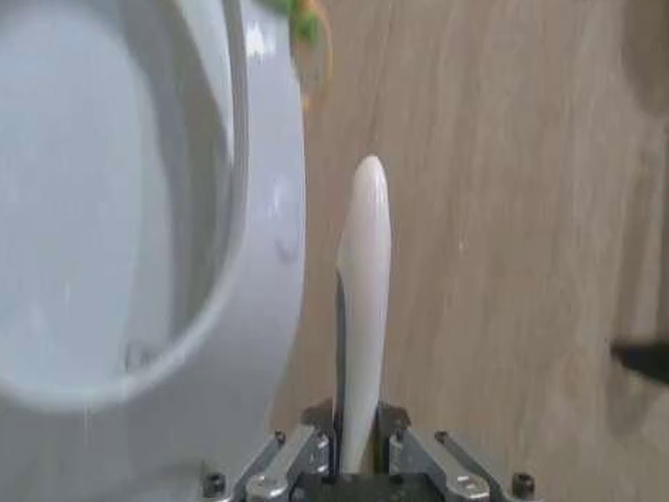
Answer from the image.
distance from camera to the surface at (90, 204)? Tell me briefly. 36.1 centimetres.
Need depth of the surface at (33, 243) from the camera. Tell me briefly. Looks like 32.5 centimetres.
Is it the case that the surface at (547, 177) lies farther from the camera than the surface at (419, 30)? no
